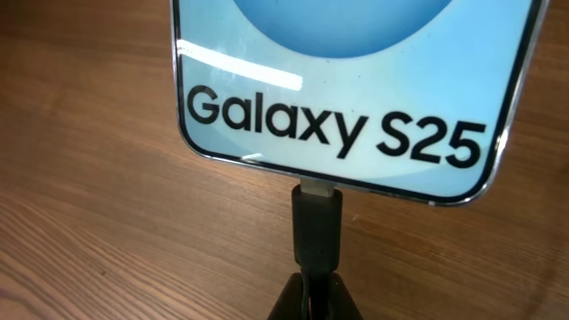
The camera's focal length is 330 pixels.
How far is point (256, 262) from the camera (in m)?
0.340
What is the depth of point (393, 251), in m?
0.312
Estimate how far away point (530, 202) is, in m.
0.297
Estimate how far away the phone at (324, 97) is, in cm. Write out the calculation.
Physical span ≈ 6.9 cm
Opposite edges: (178, 97), (518, 97)
Apparent span = 518 - 178 = 340 px
Distance = focal length * physical span / apparent span = 330 * 6.9 / 340 = 6.7 cm
